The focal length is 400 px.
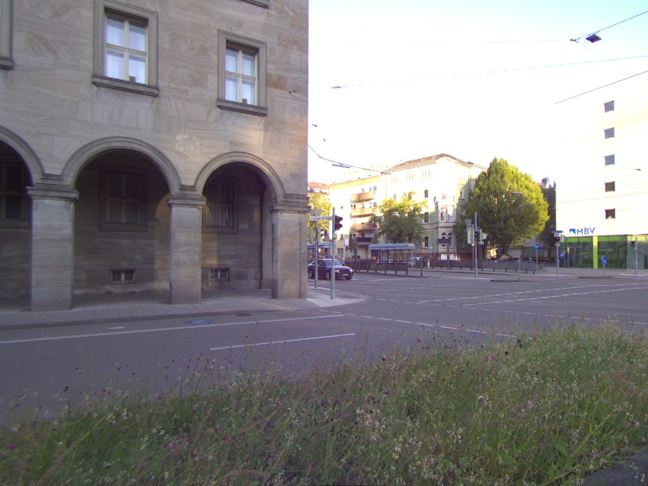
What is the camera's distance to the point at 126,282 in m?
15.8

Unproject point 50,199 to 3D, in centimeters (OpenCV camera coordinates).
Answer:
(-775, -118, 1184)

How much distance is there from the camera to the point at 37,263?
11.7 m

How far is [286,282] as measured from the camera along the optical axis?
591 inches

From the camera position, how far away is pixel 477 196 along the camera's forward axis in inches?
2220

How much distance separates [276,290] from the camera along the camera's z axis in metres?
14.9

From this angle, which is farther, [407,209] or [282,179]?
[407,209]

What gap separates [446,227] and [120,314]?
186 feet

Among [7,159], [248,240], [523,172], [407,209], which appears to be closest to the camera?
[7,159]

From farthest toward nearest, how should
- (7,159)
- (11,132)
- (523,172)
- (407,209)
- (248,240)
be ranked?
(407,209) > (523,172) > (248,240) > (7,159) > (11,132)

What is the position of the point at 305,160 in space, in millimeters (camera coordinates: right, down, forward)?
(-698, -3055, 15439)

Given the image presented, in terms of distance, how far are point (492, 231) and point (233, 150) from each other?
50.9 meters

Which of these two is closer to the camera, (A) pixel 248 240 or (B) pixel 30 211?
(B) pixel 30 211

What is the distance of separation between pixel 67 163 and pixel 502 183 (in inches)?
2130

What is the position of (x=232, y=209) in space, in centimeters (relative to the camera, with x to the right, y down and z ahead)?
(-394, -139, 1762)

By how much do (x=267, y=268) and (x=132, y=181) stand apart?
6373 mm

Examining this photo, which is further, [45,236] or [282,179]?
[282,179]

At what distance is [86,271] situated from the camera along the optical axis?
49.8 feet

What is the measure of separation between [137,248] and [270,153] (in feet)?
20.8

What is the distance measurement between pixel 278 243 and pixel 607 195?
51285 millimetres

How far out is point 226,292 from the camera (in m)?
15.7

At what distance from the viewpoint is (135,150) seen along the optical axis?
13.3m

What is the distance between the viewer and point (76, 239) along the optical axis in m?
15.1
